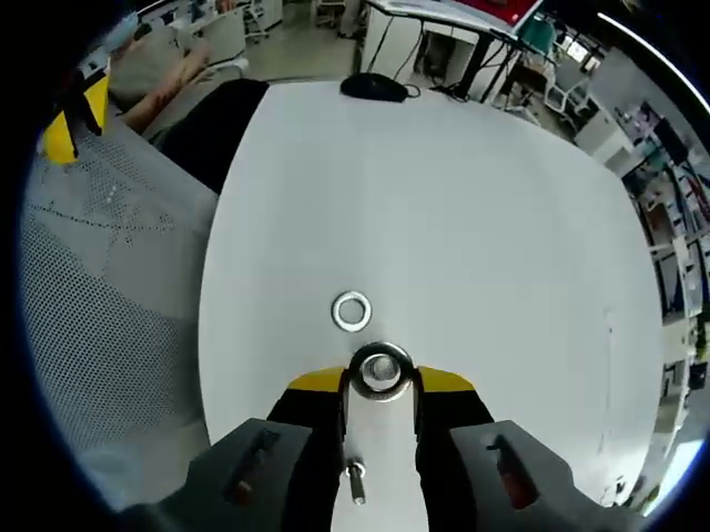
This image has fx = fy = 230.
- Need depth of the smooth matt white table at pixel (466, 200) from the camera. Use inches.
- 10 inches
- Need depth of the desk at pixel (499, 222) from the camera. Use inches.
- 10 inches
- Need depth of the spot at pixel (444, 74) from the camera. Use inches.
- 58 inches
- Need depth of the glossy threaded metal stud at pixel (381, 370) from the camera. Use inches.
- 5 inches
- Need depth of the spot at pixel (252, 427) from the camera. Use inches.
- 2 inches
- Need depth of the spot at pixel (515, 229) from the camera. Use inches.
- 10 inches
